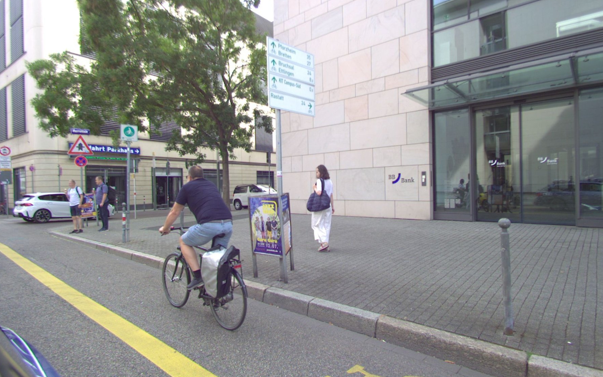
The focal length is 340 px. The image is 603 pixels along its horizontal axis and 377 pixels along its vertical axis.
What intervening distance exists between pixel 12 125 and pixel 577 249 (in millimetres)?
33904

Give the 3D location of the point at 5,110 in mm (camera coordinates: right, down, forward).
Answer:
(-23348, -6030, 26709)

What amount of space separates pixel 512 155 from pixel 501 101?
18069 millimetres

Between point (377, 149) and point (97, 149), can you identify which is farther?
point (97, 149)

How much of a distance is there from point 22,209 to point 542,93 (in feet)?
67.0

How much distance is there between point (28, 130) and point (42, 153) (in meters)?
2.56

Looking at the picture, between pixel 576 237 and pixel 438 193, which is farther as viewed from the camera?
pixel 438 193

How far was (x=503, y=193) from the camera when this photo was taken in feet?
52.6

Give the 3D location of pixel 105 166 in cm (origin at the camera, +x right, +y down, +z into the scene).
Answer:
(-1470, -163, 2536)

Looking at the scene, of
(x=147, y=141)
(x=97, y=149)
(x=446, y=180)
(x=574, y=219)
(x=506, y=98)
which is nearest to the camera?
(x=574, y=219)

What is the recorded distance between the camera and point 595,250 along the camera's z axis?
586 centimetres

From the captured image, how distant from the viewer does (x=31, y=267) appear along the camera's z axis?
6808 mm

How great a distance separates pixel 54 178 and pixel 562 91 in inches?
1073

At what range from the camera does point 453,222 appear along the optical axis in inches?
388

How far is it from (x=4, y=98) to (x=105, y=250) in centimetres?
2744

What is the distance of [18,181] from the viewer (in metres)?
25.9

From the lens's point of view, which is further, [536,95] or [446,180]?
[446,180]

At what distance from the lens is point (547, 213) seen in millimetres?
8896

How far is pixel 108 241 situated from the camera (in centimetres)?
940

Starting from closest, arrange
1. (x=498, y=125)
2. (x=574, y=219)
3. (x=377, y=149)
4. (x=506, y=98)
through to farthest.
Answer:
(x=574, y=219) → (x=506, y=98) → (x=377, y=149) → (x=498, y=125)

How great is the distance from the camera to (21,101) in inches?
959

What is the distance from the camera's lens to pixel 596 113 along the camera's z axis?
69.8 ft

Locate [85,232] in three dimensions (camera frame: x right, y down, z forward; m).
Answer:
(-7.55, 1.48, 11.82)
